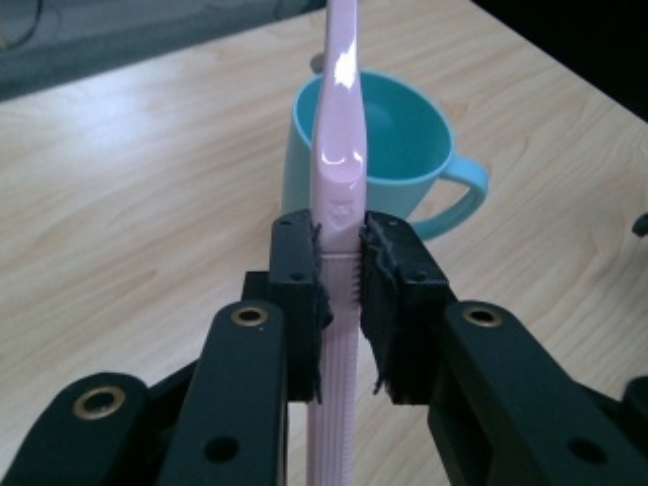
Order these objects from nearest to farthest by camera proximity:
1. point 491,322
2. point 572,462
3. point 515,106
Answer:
point 572,462, point 491,322, point 515,106

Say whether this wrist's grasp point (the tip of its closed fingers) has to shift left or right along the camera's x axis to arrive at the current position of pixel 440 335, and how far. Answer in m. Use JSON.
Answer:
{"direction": "right", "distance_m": 0.018}

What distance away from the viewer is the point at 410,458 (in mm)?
242

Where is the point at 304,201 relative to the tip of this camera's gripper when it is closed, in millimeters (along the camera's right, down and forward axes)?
(-13, -25, 132)

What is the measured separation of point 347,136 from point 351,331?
4.6 centimetres

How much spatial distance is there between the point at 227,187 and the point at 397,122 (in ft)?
0.42

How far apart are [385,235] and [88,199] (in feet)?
0.84

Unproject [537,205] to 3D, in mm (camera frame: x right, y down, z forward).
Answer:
(179, -32, 383)

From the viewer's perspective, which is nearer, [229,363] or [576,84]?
[229,363]

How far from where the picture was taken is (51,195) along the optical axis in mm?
279

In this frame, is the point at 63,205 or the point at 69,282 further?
the point at 63,205

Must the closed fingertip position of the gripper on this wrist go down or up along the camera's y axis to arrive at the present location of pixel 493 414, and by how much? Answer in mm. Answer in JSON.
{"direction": "down", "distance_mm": 20}

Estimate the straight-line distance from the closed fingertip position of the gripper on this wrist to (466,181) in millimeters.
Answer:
156

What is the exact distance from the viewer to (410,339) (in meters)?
0.08

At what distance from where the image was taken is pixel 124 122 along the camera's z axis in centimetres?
32.9

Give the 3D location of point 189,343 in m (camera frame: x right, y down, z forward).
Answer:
(-0.077, 0.058, 0.247)

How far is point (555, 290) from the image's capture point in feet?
1.10

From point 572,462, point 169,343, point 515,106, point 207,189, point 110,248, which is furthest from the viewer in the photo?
point 515,106

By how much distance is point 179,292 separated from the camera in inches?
10.34

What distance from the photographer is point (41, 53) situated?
125.4 centimetres

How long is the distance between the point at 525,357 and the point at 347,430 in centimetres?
6.6

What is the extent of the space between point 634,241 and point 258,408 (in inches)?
16.68

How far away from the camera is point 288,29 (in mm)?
449

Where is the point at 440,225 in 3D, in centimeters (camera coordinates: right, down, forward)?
(7.2, -1.1, 28.0)

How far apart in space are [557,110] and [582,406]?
0.49 metres

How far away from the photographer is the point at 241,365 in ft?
0.20

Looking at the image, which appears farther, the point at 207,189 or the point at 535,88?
the point at 535,88
